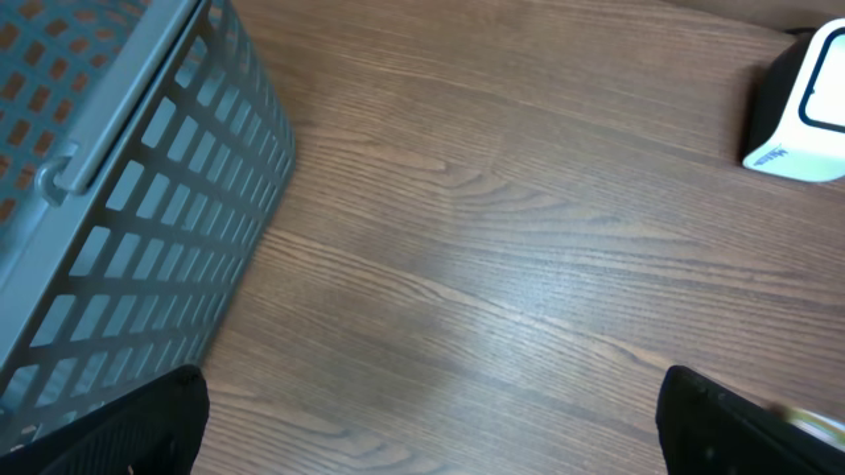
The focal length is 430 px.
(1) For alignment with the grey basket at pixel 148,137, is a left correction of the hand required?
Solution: yes
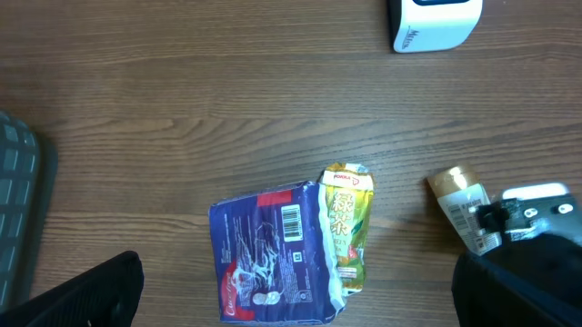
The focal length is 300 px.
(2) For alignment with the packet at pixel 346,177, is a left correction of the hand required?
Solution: no
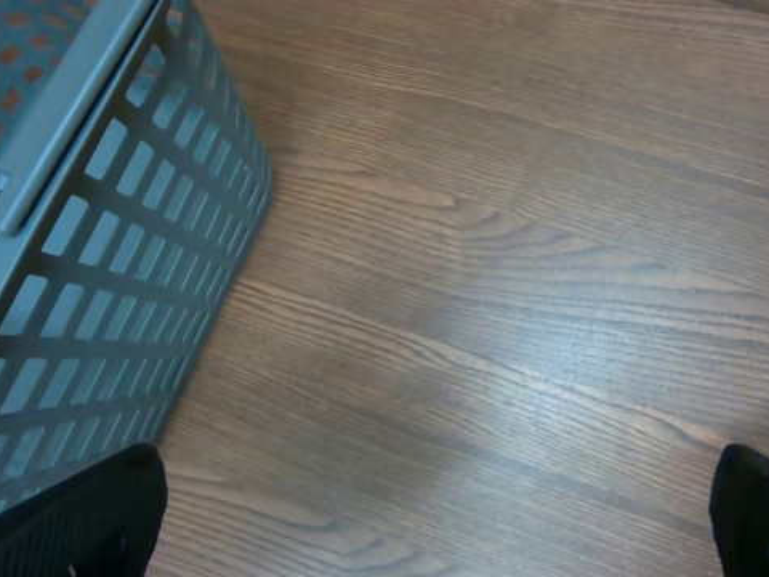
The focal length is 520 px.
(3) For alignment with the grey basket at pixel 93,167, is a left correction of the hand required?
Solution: yes
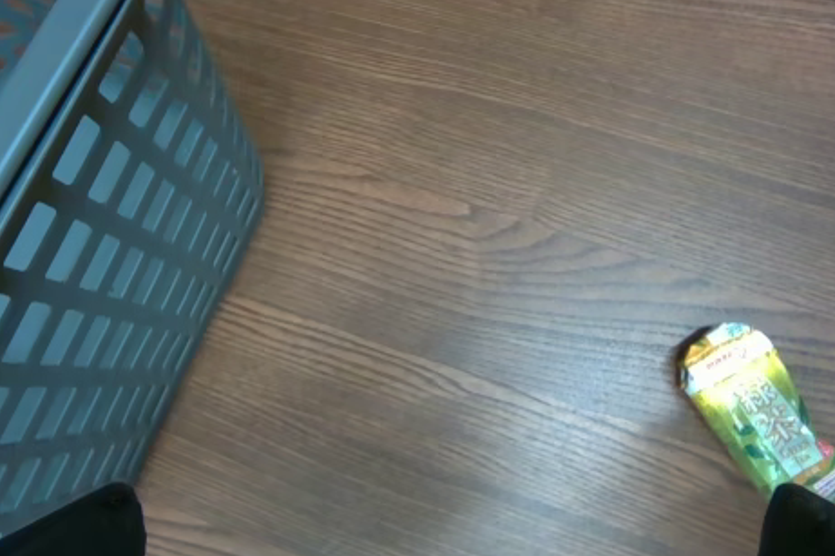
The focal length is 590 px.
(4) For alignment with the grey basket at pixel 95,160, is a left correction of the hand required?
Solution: yes
